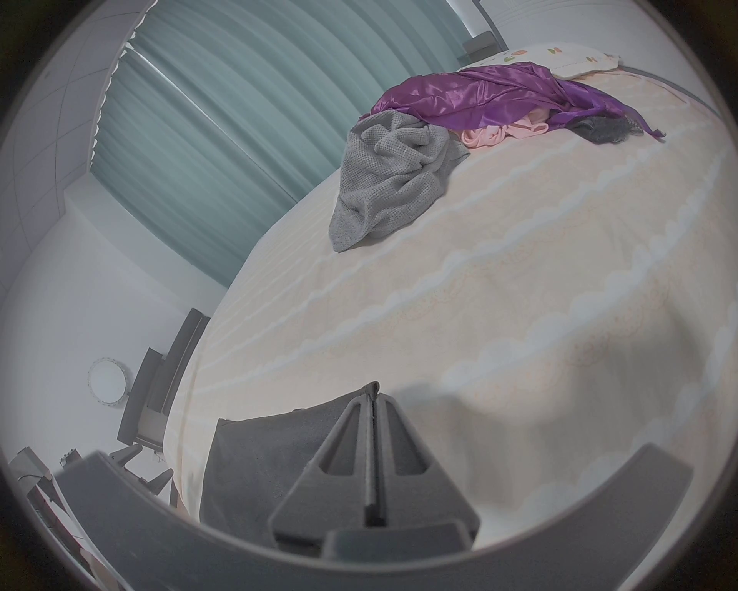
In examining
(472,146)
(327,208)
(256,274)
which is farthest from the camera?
(256,274)

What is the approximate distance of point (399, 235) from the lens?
21.5 cm

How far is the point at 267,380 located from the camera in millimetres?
222

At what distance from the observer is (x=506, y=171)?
16.7cm

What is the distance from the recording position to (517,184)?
14.7cm

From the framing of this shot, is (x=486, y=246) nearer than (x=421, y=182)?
Yes

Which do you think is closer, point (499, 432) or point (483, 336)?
point (499, 432)

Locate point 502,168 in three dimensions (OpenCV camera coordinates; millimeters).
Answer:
(149, -142, 173)

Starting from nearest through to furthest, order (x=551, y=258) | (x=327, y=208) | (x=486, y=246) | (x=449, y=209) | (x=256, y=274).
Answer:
(x=551, y=258)
(x=486, y=246)
(x=449, y=209)
(x=327, y=208)
(x=256, y=274)

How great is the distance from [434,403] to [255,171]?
1759 millimetres

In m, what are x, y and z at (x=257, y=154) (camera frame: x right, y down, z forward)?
(-0.806, -1.026, 1.141)

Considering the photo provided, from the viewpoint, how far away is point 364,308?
0.602 feet

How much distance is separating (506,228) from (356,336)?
0.15 metres

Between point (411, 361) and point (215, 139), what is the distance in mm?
1881

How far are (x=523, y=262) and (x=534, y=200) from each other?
71mm

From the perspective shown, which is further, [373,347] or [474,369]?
[373,347]

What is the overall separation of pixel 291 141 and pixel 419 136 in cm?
139.0

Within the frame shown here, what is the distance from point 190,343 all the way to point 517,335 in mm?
2633

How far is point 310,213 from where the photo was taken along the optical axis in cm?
62.4

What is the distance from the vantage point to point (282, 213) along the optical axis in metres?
1.52

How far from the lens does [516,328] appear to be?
9.5 cm

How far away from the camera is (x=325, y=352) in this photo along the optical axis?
18.4 cm

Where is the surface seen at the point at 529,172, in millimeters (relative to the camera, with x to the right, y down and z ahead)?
(161, -123, 145)
